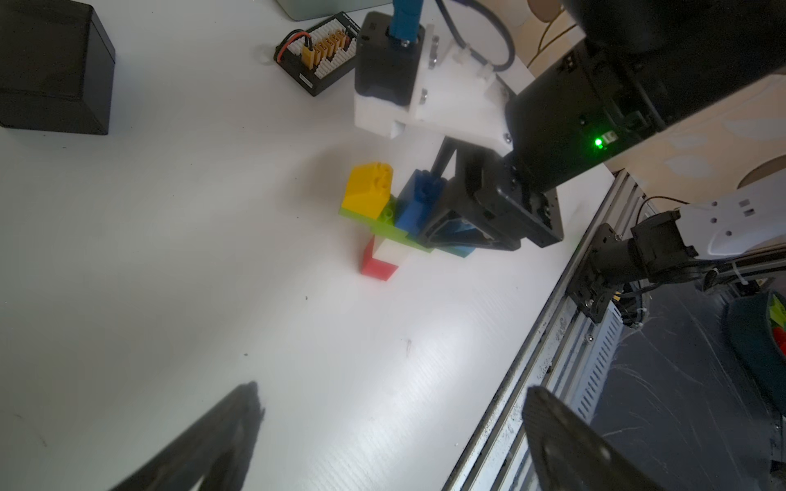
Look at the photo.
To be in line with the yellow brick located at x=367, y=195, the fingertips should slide 2.1 centimeters to the left.
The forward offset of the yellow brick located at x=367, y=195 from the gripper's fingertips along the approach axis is 16.6 centimeters.
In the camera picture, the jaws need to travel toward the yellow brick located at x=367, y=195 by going up.
